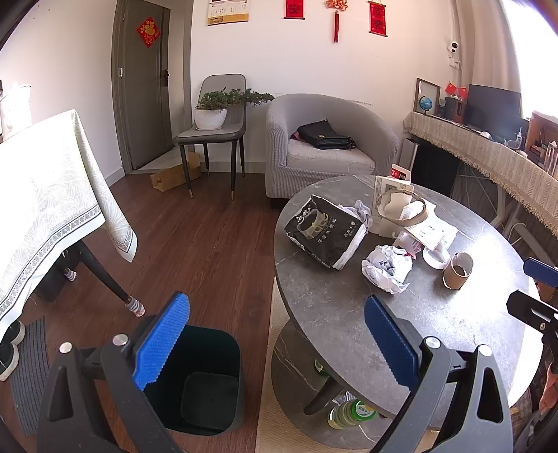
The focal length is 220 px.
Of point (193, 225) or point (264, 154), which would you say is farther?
point (264, 154)

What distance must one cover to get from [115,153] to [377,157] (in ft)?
7.358

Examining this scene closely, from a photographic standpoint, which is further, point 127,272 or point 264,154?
point 264,154

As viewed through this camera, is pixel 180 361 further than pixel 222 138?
No

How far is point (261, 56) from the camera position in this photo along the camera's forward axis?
124.5 centimetres

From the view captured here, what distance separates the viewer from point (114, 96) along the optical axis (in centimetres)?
138.1

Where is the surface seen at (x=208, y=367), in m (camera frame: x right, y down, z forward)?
(-0.200, 0.402, 0.511)

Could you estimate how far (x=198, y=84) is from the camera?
4.508 feet

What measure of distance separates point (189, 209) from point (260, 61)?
117.4 centimetres

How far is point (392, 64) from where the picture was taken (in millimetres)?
1165

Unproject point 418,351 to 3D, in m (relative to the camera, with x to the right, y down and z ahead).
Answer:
(0.051, 0.045, 0.058)

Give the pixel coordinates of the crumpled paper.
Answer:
[384,269]

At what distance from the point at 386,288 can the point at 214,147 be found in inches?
69.30

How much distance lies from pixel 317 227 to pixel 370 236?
0.089 m

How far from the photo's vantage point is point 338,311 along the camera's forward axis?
175 millimetres

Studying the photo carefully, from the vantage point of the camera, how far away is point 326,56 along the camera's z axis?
1.213 meters

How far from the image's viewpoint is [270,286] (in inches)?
33.08

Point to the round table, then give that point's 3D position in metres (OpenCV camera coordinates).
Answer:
(334, 317), at (0.047, 0.076, 0.170)

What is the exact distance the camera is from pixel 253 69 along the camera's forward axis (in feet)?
4.280
